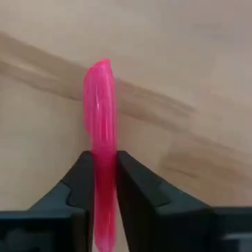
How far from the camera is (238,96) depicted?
0.122 meters

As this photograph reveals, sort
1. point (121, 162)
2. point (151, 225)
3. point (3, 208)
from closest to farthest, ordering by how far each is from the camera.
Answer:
point (151, 225)
point (121, 162)
point (3, 208)

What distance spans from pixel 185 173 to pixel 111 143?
0.133 feet

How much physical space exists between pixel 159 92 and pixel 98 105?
3.3 cm

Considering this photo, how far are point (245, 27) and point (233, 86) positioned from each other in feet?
0.098

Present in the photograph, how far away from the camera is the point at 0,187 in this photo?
4.60 inches

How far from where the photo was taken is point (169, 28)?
0.402 feet

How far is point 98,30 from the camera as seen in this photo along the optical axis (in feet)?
0.398

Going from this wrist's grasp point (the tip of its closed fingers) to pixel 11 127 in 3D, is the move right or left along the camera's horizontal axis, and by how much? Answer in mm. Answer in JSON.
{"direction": "left", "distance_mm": 55}

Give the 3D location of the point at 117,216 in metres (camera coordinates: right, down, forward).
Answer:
(-0.005, 0.046, 0.117)

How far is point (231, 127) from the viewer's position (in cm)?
12.2

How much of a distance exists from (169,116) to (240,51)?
4.7 cm

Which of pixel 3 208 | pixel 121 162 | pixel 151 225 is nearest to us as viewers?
pixel 151 225

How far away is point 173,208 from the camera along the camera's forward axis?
0.201ft

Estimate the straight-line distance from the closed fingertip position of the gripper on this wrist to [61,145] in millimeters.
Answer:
29

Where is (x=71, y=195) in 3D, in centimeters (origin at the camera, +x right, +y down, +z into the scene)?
(-1.6, 2.0, 6.4)

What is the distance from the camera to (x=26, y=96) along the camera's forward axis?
0.119 m

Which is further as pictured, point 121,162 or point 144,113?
point 144,113

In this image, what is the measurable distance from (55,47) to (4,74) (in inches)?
1.29

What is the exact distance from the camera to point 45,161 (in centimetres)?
11.8

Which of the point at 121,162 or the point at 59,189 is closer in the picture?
the point at 59,189

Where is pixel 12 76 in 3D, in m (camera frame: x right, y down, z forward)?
(-0.063, -0.028, 0.119)

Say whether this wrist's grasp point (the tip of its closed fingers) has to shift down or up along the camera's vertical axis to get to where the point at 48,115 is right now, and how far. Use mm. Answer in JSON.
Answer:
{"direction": "up", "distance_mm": 23}

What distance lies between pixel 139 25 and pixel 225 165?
83 mm

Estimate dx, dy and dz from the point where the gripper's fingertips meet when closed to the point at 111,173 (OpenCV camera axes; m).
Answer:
(0.001, 0.005, 0.001)

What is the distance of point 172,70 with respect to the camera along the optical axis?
0.122 m

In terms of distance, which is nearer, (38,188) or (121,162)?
(121,162)
